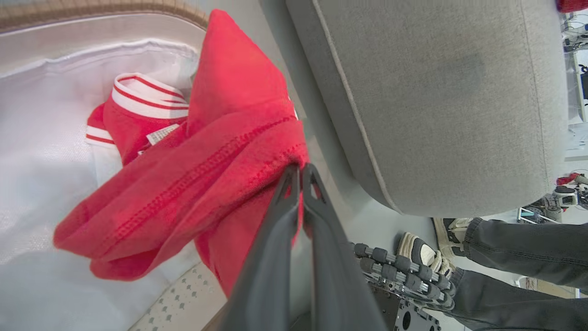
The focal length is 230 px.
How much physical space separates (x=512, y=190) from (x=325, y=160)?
0.301 metres

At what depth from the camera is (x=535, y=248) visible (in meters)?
0.578

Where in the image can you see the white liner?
(36,138)

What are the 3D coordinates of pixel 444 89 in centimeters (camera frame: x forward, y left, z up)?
(27.4, -18.6, 8.5)

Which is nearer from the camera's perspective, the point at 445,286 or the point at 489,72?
the point at 489,72

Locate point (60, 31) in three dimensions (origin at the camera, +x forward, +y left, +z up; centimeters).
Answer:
(13.3, 15.0, 8.1)

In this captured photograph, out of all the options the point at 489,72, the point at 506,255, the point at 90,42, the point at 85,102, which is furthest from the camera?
the point at 506,255

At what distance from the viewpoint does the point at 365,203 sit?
21.83 inches

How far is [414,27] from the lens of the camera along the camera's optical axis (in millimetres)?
264

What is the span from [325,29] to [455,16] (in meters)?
0.170

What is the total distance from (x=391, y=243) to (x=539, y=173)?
40.0cm

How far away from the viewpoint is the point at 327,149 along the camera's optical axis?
1.610 feet

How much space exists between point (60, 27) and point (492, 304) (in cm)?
81.2

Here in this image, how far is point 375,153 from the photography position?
0.378 metres

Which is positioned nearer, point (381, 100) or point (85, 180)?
point (85, 180)

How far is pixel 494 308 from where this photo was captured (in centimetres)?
47.7

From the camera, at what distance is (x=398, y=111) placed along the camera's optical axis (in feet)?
1.051

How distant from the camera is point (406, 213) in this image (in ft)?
1.326
